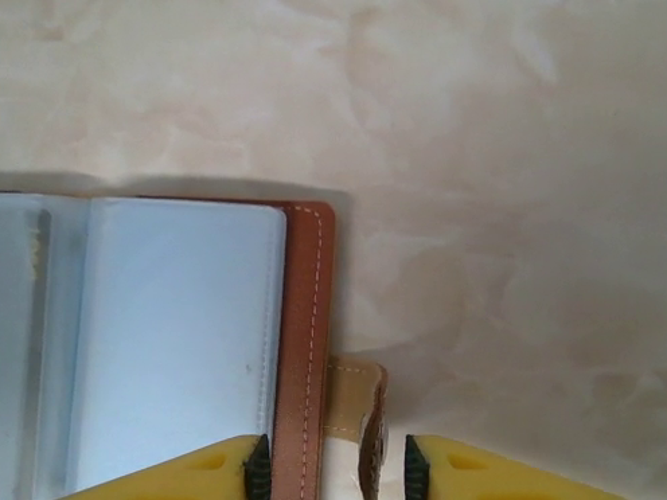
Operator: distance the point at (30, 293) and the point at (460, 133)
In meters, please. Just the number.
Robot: 0.129
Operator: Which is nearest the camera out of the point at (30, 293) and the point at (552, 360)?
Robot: point at (552, 360)
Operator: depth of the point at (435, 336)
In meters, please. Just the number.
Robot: 0.137
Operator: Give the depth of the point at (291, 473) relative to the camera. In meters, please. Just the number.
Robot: 0.132
